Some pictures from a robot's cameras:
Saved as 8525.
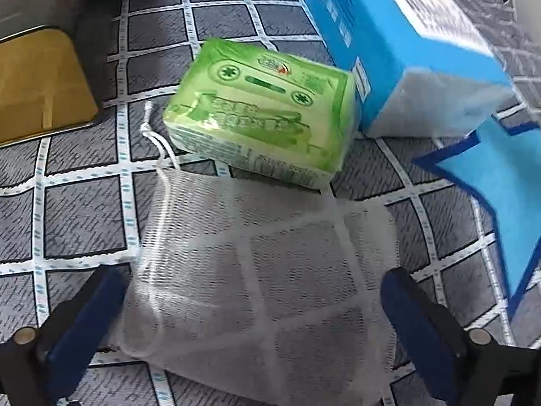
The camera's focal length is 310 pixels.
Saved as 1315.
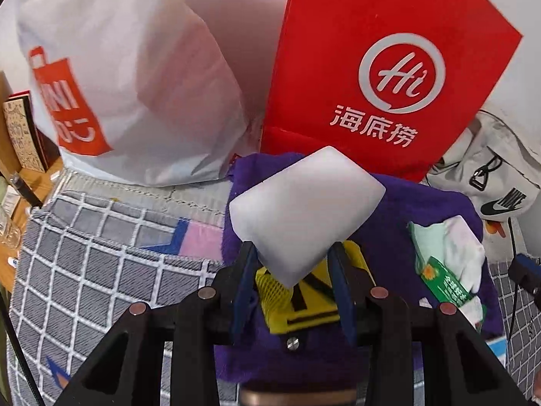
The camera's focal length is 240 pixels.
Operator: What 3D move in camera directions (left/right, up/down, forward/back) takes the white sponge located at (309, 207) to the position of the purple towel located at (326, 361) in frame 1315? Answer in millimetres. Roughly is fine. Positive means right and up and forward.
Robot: +21, -138, +47
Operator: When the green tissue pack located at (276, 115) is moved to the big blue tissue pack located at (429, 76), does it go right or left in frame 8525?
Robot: right
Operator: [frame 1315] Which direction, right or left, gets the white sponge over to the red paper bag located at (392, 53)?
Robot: right
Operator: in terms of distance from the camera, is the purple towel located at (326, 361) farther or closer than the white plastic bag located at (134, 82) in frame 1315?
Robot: farther
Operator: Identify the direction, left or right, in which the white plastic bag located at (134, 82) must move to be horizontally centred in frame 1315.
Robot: right
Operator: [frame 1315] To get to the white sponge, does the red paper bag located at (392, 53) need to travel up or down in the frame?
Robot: down
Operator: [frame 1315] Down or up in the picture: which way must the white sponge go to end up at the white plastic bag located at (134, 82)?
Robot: up
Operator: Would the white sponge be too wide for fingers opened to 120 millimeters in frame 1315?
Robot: no
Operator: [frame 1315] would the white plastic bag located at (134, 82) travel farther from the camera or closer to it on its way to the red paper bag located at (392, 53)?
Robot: farther
